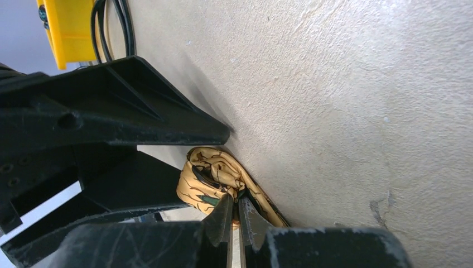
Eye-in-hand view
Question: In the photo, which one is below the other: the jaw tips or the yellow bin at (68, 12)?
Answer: the jaw tips

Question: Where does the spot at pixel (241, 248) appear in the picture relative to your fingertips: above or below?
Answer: below

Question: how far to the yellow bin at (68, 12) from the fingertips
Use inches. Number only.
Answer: 15.9

